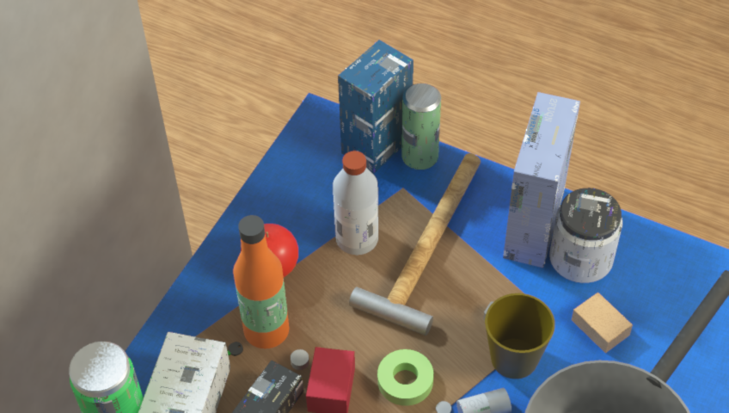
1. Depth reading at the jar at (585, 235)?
1.63 meters
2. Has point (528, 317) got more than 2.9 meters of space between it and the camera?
nope
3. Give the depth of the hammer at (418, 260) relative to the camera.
1.70 meters
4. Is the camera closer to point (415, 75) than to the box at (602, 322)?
nope
